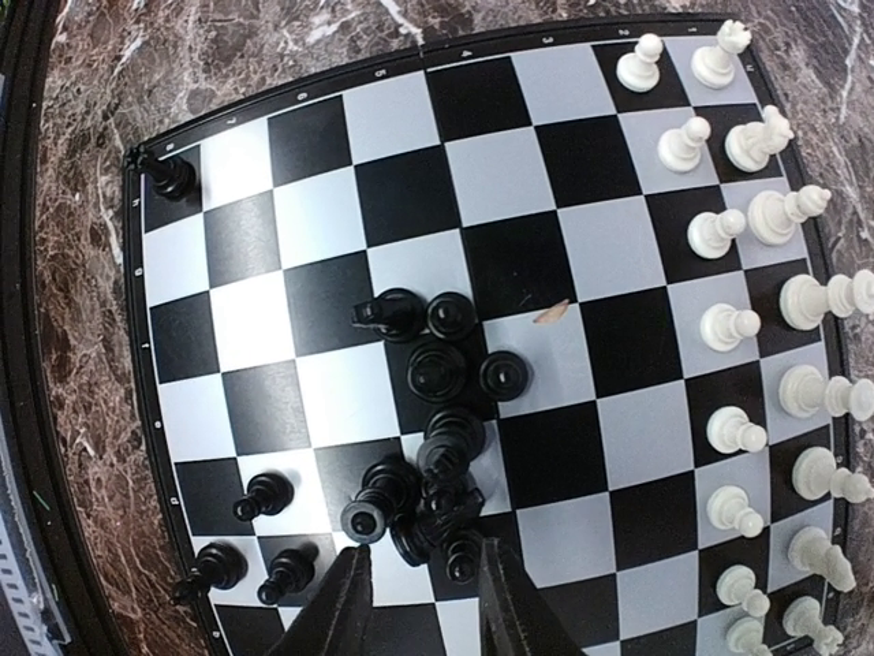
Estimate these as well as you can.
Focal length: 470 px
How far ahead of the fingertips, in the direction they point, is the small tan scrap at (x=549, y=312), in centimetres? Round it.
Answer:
7 centimetres ahead.
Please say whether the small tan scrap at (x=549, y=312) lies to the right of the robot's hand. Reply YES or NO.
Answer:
YES
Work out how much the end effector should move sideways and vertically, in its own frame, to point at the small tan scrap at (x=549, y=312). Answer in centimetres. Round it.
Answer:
Shift 4 centimetres to the right and 3 centimetres up.
